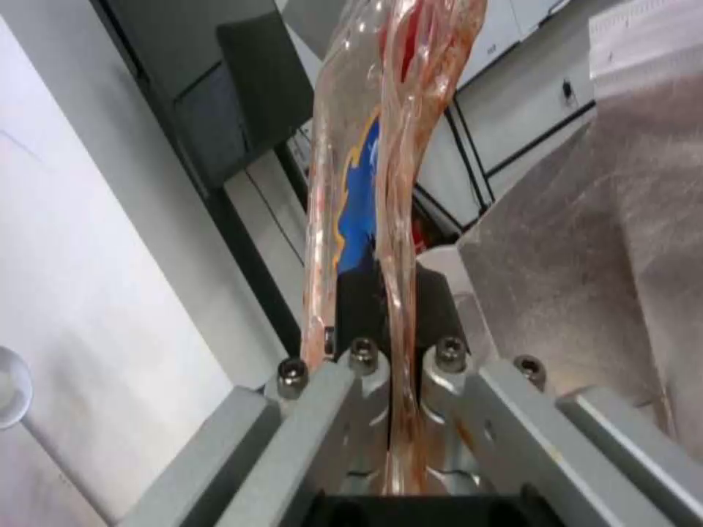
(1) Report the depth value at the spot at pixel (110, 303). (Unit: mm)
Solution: Roughly 773mm.
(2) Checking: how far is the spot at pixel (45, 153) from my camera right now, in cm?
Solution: About 67.4cm.
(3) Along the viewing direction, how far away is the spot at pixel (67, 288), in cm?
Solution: Estimated at 77.5cm.
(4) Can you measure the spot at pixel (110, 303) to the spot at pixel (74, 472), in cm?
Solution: Roughly 46.3cm in a straight line.
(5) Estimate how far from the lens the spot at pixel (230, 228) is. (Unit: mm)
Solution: Somewhere near 811mm.
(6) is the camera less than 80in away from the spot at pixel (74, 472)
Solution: yes
